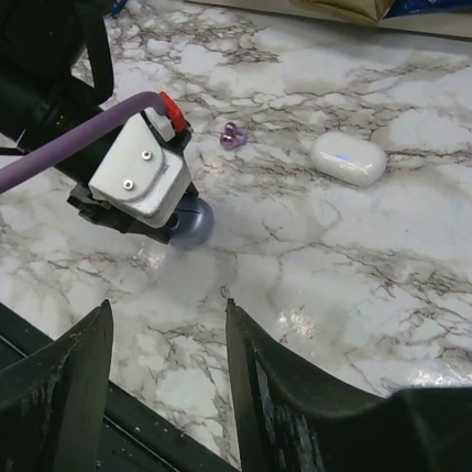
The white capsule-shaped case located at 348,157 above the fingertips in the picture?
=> yes
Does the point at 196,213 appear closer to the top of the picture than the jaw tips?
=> yes
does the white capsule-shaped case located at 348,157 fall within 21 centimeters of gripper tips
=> no
